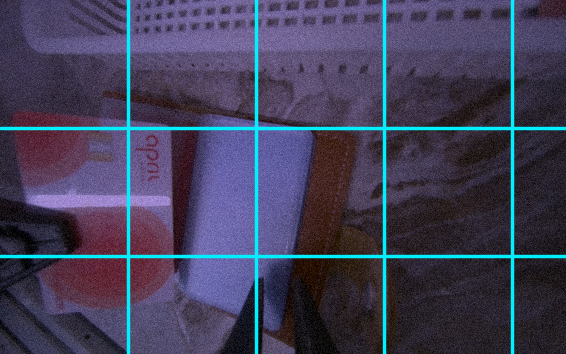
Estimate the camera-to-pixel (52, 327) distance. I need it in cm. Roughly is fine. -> 16 cm.
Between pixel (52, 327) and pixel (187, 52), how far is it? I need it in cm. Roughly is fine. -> 23 cm.
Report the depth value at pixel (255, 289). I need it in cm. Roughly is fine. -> 8 cm.
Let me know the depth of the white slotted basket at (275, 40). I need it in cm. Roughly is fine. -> 6 cm.
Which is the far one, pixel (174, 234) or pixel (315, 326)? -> Pixel (174, 234).
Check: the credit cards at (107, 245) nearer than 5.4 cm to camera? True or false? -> False.
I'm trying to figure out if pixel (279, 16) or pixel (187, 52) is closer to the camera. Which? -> Pixel (187, 52).
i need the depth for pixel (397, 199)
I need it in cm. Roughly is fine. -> 9 cm.
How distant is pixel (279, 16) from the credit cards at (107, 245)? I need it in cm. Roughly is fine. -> 13 cm.
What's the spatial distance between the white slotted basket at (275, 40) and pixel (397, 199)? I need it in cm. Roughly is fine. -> 8 cm.
